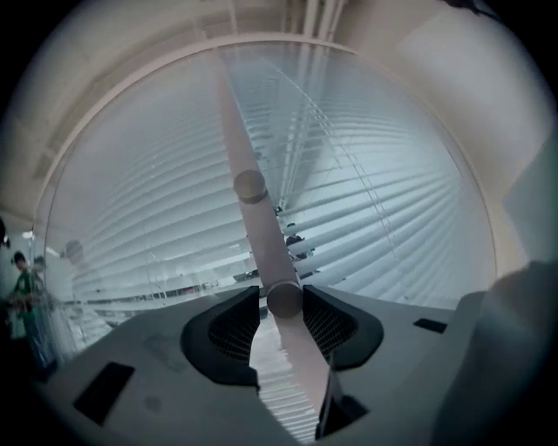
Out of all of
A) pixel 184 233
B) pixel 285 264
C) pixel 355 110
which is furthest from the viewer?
pixel 355 110

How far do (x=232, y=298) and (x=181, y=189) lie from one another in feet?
0.55

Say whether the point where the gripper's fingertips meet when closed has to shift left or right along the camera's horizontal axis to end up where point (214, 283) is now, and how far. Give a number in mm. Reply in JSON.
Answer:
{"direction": "left", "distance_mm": 82}

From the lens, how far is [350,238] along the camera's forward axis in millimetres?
162

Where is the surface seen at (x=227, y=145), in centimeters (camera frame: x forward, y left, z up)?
(14.6, 6.7, 9.8)

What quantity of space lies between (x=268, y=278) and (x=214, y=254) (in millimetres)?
72

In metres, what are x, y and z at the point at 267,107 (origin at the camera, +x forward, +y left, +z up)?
(0.223, 0.029, 0.239)

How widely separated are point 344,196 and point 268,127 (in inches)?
7.01

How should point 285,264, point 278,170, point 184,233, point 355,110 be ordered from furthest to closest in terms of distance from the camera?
point 355,110 → point 278,170 → point 184,233 → point 285,264

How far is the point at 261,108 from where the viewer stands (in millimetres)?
221

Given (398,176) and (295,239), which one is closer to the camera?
(295,239)

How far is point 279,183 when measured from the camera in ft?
0.58

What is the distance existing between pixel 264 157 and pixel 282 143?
0.04 meters

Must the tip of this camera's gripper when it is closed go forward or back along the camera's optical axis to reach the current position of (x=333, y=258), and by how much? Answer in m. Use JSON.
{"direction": "forward", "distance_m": 0.044}

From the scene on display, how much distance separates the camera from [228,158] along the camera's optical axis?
0.14 meters

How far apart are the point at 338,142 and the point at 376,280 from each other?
0.23 meters

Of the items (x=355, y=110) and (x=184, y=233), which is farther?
(x=355, y=110)

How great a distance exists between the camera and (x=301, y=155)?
0.633ft

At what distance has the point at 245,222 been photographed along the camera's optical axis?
0.406 ft

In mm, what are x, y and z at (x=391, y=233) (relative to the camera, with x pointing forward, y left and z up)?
(168, -169, -17)

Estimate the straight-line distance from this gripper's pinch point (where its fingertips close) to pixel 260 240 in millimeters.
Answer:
46

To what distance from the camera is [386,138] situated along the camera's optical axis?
23.0cm

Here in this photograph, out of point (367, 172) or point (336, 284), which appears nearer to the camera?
point (336, 284)

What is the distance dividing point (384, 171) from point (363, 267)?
0.600ft

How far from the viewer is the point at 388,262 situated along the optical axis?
0.15m

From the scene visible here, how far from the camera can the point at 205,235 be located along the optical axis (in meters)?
0.14

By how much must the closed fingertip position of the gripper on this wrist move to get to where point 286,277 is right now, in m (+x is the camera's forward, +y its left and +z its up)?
(0.003, 0.003, 0.003)
